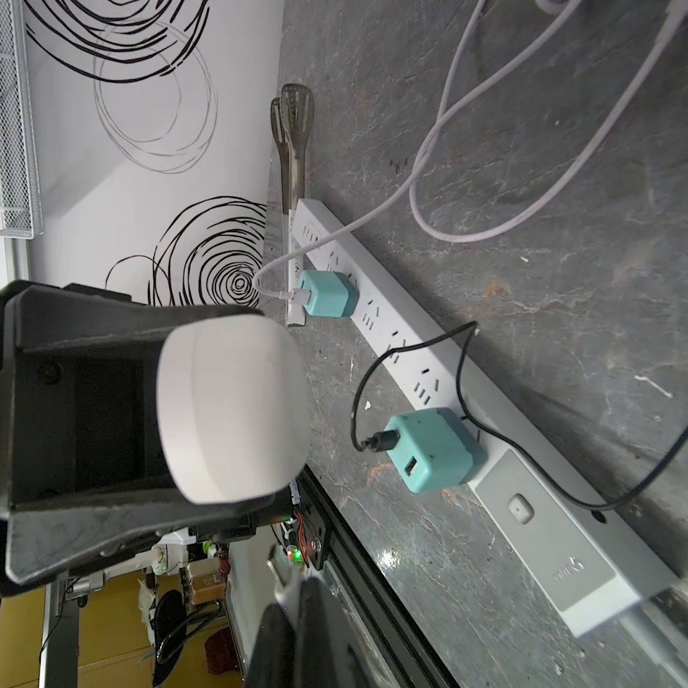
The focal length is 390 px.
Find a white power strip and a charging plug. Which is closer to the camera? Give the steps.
White power strip: pixel (595, 569), depth ≈ 18.6 cm
Charging plug: pixel (435, 454), depth ≈ 24.2 cm
Comparison: 18.6 < 24.2
Closer to the camera: white power strip
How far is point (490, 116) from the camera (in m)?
0.281
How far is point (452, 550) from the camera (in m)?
0.294
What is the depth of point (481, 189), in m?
0.288
